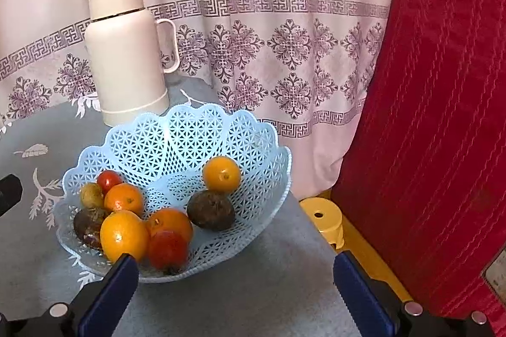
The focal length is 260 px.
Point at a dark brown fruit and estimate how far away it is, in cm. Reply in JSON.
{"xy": [211, 211], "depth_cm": 21.3}
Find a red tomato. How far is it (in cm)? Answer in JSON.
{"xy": [168, 249], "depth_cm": 17.0}
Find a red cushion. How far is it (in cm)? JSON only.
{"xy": [440, 120], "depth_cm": 62.2}
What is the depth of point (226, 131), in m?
0.285
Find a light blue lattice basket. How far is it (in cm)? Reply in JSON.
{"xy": [161, 155], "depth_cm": 30.0}
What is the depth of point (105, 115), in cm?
39.8
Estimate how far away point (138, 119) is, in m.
0.287
